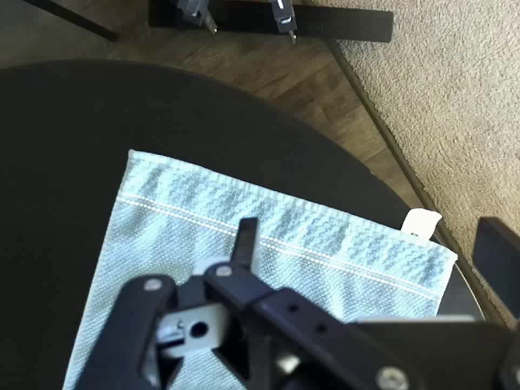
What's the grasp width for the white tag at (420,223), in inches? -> 1.5 inches, roughly.
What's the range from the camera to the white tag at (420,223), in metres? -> Roughly 0.465 metres.
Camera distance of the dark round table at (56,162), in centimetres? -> The depth is 46.5 centimetres.
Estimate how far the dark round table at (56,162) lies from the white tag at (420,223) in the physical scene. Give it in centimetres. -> They're about 43.2 centimetres apart.
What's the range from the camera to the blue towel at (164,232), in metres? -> That's 0.472 metres.
